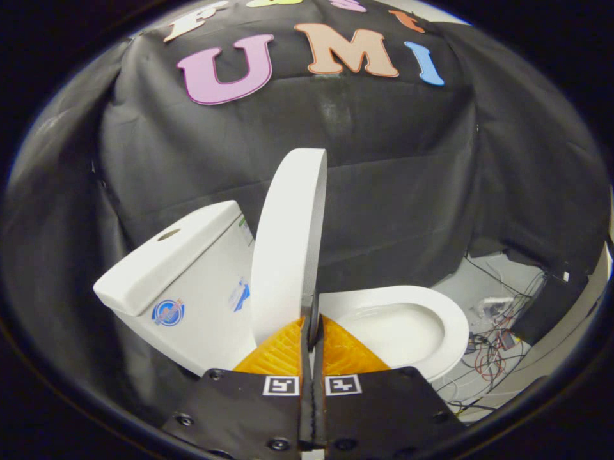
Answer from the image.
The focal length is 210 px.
- How far are pixel (x=480, y=308) and pixel (x=419, y=324) from each other, in cm? Just the number.
= 53.4
- camera to the lid near (x=289, y=243) distance pls
(Unit: cm) Just the number.
= 12.5
- Tell me the distance from the viewpoint to pixel (x=148, y=163). (Unit: cm) Just the number.
= 46.8
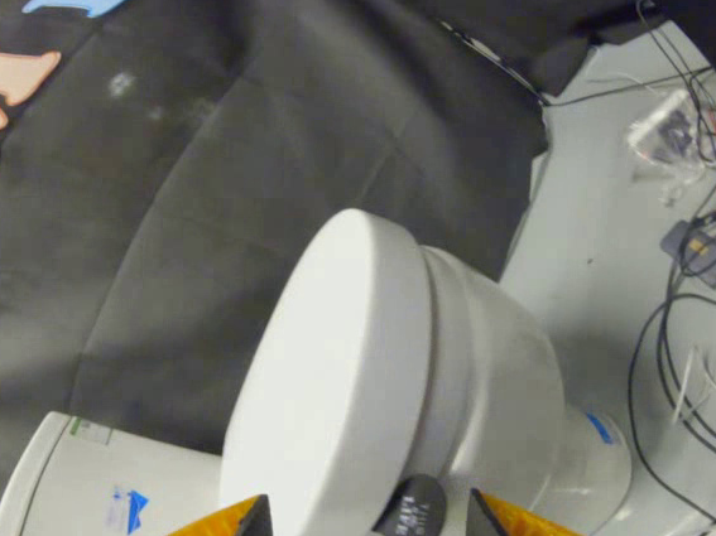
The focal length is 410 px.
- How far are pixel (x=366, y=309) and the toilet near (x=416, y=405) from each other, in cm? Just the number.
= 5.4
- camera to the toilet near (x=416, y=405) distance pls
(Unit: cm) Just the number.
= 16.8
- Tell me the distance from the viewpoint to pixel (x=366, y=309). (Unit: cm) Just the number.
= 18.7
